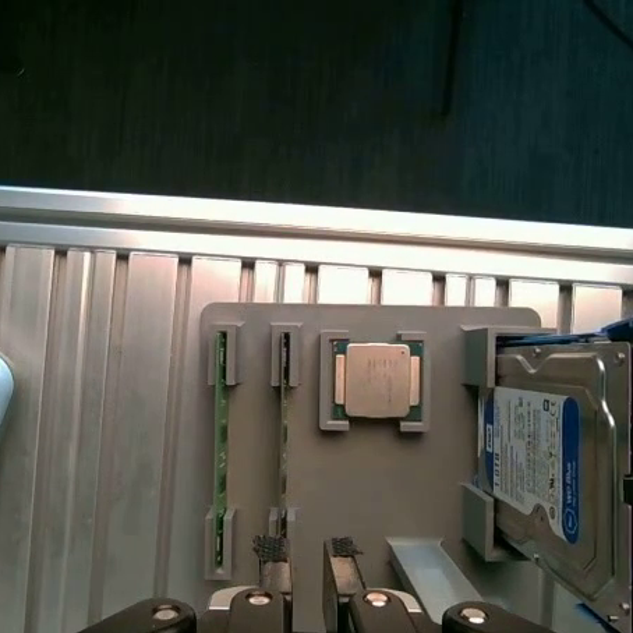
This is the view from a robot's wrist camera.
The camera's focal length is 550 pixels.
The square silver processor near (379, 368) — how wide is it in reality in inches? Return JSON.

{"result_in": 1.5}

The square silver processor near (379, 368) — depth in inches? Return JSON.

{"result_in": 12.6}

